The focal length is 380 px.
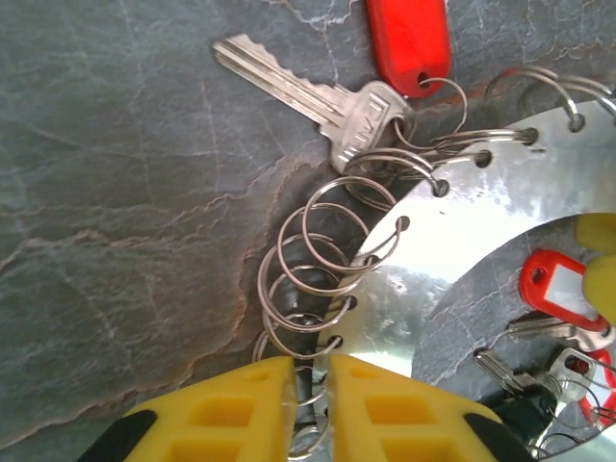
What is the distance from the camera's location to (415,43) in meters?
0.094

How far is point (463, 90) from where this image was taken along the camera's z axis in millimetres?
108

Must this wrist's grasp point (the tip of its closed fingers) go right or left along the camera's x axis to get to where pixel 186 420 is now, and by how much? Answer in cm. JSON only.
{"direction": "left", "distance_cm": 2.1}

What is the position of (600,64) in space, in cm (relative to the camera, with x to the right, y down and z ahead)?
(10.5, -5.9, 13.3)

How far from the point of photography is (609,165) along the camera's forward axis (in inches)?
3.74

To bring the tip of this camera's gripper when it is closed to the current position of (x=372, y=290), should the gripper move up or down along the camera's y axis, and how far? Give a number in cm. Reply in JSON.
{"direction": "up", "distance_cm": 2.0}

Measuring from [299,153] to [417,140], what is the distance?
3.6cm

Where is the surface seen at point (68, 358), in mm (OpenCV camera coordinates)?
(-48, 26, 76)

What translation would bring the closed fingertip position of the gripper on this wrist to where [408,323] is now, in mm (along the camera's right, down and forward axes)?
(26, -11, 3)

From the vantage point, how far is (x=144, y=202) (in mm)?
77

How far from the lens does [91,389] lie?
0.260 feet

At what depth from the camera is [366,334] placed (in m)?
0.096

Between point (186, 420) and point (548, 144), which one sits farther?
point (548, 144)

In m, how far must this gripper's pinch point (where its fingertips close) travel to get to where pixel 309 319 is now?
0.013

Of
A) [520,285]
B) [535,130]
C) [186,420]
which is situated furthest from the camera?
[520,285]

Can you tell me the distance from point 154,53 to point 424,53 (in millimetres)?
65

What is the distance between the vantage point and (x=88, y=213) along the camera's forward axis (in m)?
0.073

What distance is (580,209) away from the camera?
98 mm

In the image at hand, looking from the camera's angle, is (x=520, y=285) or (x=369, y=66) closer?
(x=369, y=66)

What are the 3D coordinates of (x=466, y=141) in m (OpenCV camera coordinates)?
(0.038, -0.021, 0.088)

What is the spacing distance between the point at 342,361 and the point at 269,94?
6.2 cm

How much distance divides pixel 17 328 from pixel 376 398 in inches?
2.74

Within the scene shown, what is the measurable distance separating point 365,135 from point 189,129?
0.142 ft

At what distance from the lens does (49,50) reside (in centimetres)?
6.6

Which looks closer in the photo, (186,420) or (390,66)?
(186,420)

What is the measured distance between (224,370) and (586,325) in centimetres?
13.5

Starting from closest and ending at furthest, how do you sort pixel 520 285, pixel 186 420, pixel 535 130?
pixel 186 420, pixel 535 130, pixel 520 285
